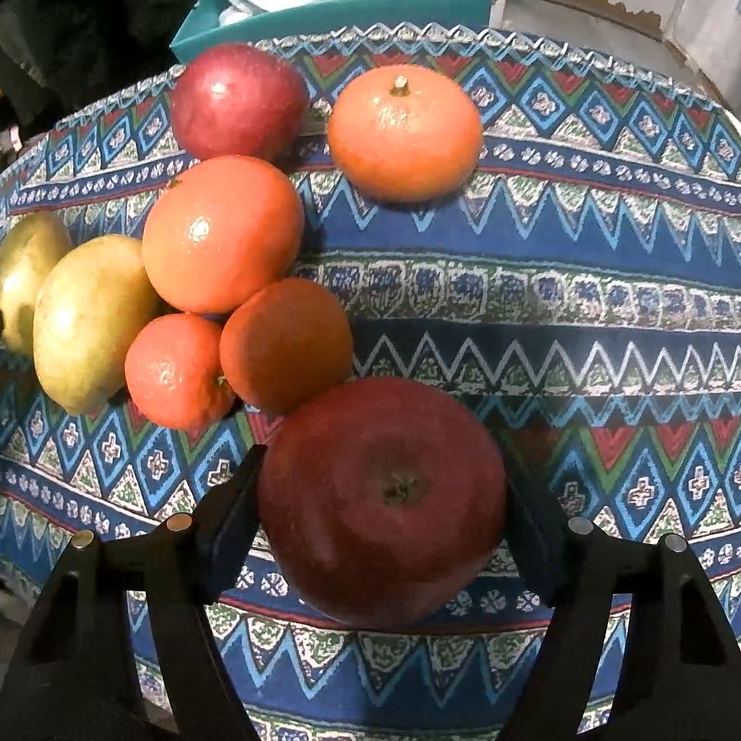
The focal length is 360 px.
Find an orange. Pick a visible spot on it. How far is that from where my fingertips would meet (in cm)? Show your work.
Where the fingertips would meet: pixel (382, 460), depth: about 12.9 cm
Orange: pixel (285, 346), depth: about 10.5 cm
Ahead = object depth - fingertip depth = 10.5 - 12.9 = -2.4 cm
Right of the fingertips: about -2.9 cm
Down from the fingertips: about -4.1 cm
Total distance = sqrt(ahead^2 + right^2 + down^2) = sqrt((-2.4)^2 + (-2.9)^2 + (-4.1)^2) = 5.6 cm
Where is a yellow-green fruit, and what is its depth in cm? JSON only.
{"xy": [95, 301], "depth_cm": 10.2}
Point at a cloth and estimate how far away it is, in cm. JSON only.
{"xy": [602, 296], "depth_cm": 13.5}
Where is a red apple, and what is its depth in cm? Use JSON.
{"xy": [382, 479], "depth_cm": 7.3}
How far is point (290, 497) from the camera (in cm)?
7.8
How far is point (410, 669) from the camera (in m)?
0.102
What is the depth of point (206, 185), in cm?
10.1
